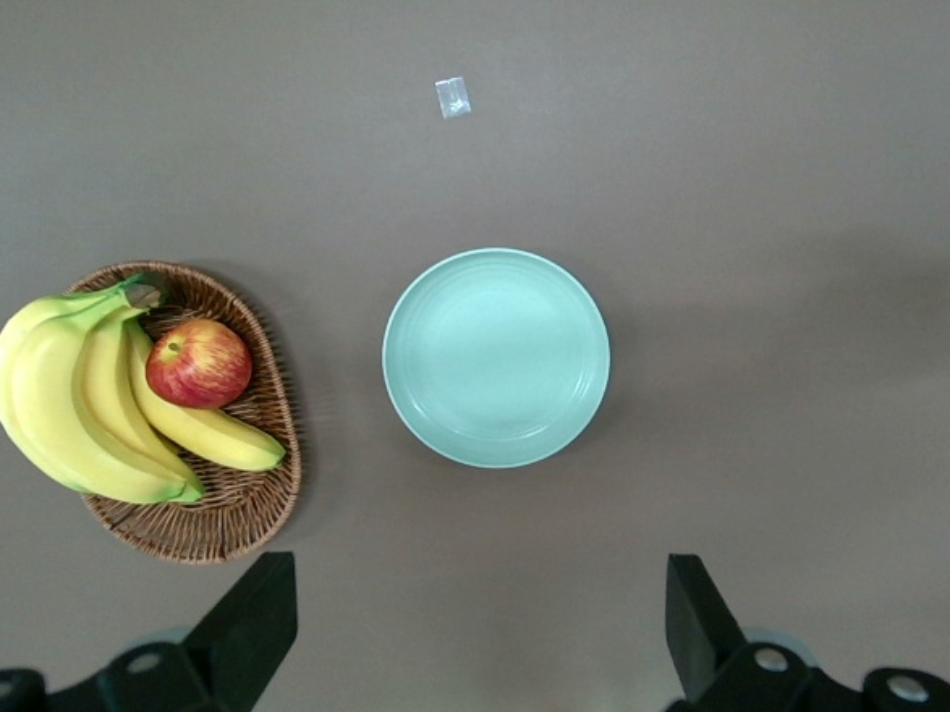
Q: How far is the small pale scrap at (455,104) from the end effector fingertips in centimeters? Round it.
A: 45
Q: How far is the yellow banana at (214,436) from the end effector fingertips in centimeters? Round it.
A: 45
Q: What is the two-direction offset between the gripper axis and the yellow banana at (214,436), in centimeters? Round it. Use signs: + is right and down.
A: [-25, 6]
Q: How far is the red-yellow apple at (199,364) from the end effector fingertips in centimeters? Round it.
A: 41
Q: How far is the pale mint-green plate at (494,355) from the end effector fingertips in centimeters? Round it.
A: 41
